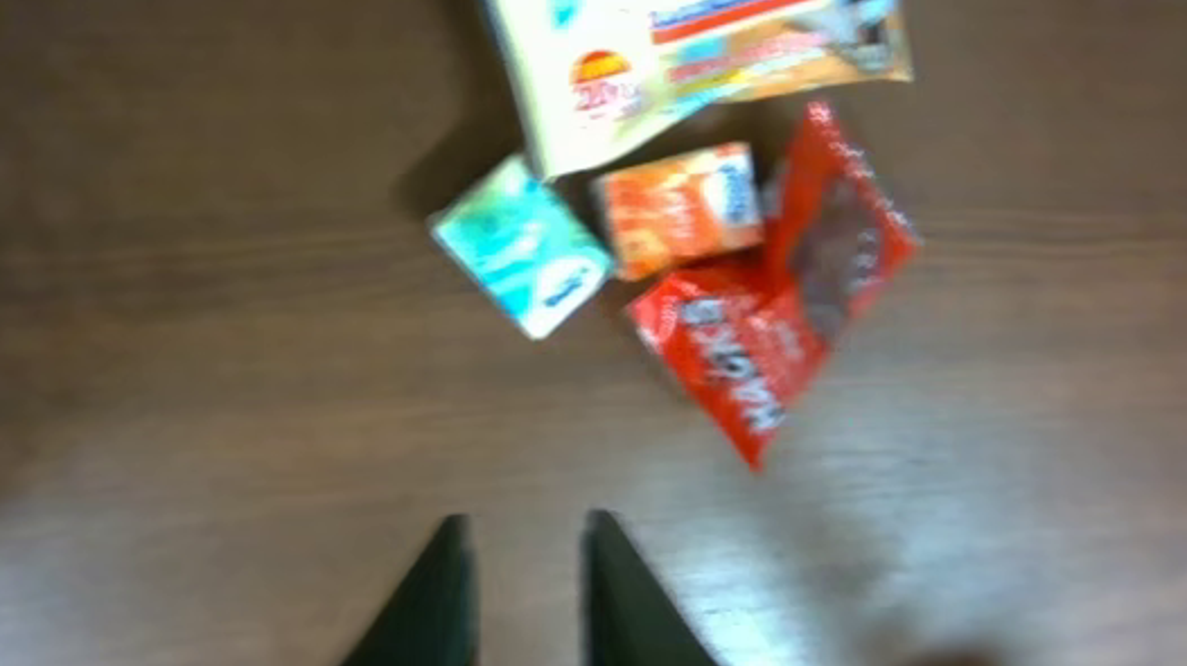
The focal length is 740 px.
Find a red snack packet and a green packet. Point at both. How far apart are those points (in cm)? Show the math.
Red snack packet: at (741, 321), depth: about 34.6 cm
Green packet: at (511, 233), depth: about 33.8 cm
Gap in the image plane: about 11.6 cm
Depth gap = 34.6 - 33.8 = 0.8 cm
Distance = sqrt(gap in the image plane^2 + depth gap^2) = sqrt(11.6^2 + 0.8^2) = 11.6 cm
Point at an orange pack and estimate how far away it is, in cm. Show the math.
Location: (680, 202)
Edges: (607, 230), (753, 192)
Size in pixels = sqrt((753 - 607)^2 + (230 - 192)^2) = 151 px
Real size: about 7.7 cm
Depth = focal length * real size / size in pixels = 740 * 7.7 / 151 = 37.7 cm
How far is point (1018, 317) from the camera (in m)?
0.44
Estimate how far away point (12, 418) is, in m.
0.32
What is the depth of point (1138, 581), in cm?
48.5
